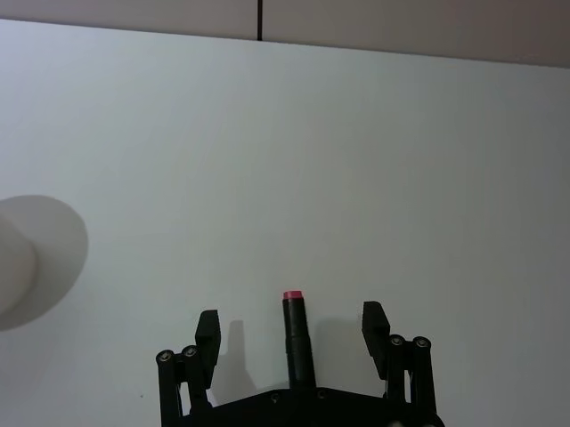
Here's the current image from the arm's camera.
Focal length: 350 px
The surface at <240, 80> lies at roughly 0.34 m from the camera.
The surface at <323, 34> lies at a distance from the surface at <307, 397> of about 0.32 m.
The surface at <323, 34> lies at roughly 0.33 m from the camera.
In this image, the depth of the surface at <51, 398> is roughly 0.21 m.
From the look of it, the surface at <38, 255> is 0.24 m from the camera.
A string stretched from the surface at <240, 80> to the surface at <38, 255> would measure 0.22 m.
